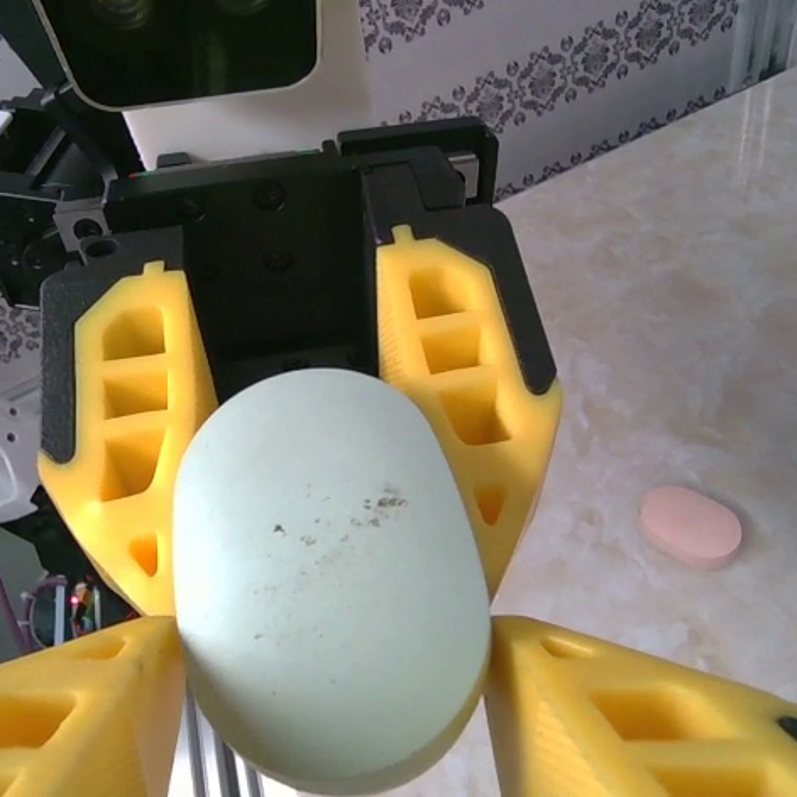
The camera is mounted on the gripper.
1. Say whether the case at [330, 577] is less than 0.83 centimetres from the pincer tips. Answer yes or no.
No
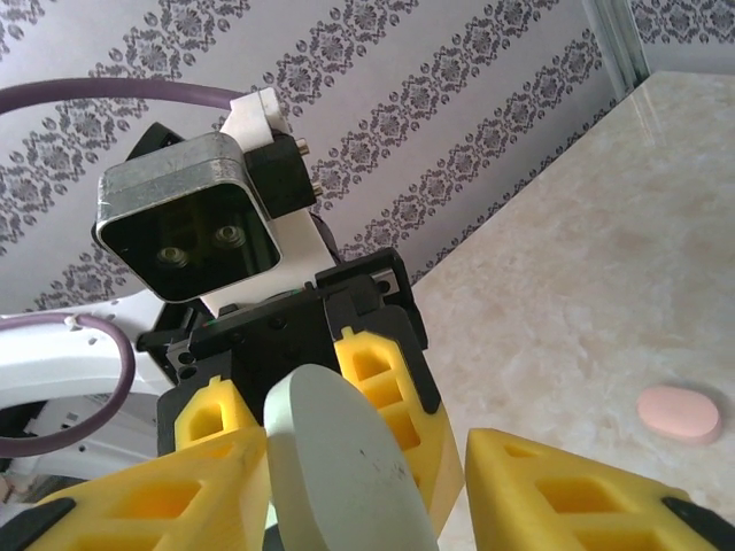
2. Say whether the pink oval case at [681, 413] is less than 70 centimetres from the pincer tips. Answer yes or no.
Yes
